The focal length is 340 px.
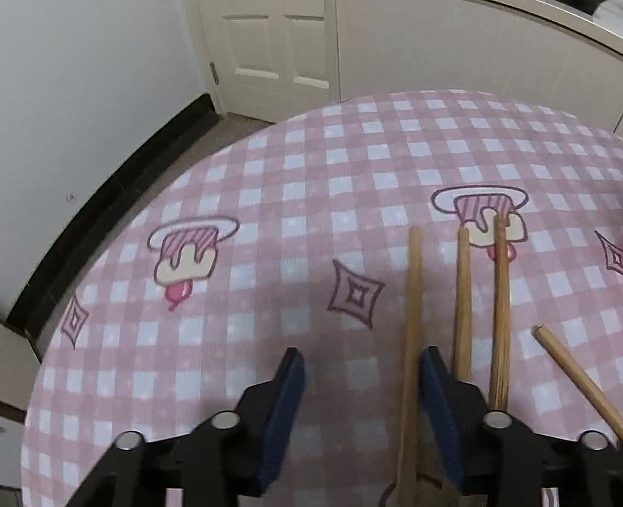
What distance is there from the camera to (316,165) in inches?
7.22

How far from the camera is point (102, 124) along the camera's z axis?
3.537 feet

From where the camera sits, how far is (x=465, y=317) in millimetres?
121

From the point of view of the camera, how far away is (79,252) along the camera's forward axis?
3.776 feet

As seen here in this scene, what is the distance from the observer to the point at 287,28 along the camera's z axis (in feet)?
3.14

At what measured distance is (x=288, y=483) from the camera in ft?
0.33

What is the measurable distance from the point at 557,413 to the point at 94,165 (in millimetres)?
1488

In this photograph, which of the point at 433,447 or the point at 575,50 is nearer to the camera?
the point at 433,447

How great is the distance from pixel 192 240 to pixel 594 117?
16.14 inches

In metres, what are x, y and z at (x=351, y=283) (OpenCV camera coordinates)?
(0.016, 0.012, 0.140)

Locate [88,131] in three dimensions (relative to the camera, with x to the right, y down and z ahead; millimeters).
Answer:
(-877, -473, 1041)

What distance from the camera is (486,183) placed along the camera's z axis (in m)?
0.16

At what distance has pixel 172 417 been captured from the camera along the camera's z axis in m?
0.12

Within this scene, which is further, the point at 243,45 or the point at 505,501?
the point at 243,45

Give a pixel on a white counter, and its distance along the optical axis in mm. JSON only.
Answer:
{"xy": [497, 44], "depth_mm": 277}

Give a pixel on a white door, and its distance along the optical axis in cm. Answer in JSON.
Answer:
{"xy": [261, 16], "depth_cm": 96.3}

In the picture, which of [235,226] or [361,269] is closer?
[361,269]

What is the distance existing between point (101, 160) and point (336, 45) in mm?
1168

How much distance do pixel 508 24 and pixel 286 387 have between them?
383mm
